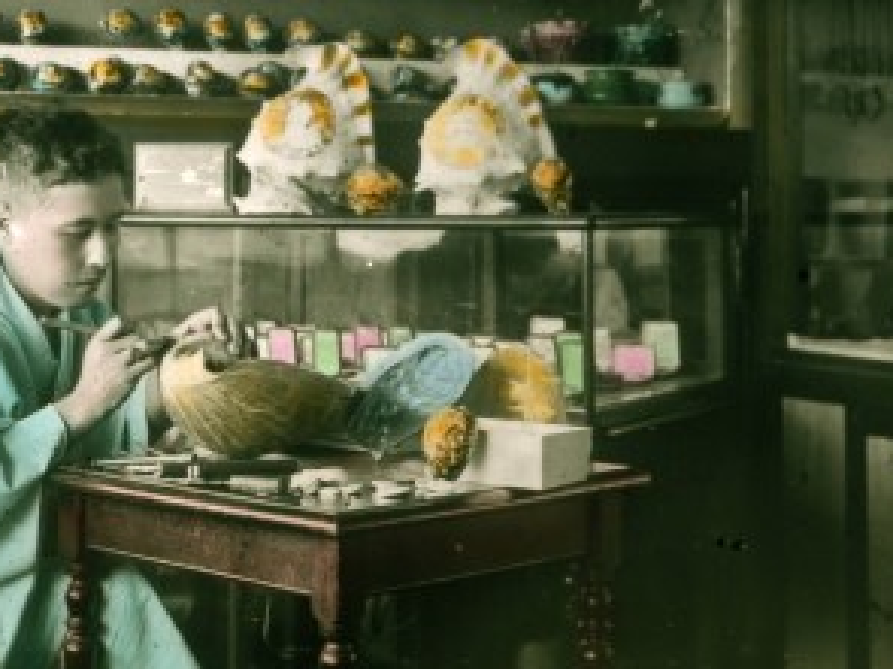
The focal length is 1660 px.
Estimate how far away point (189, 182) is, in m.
3.615
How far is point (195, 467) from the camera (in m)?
2.373
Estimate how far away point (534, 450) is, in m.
2.328
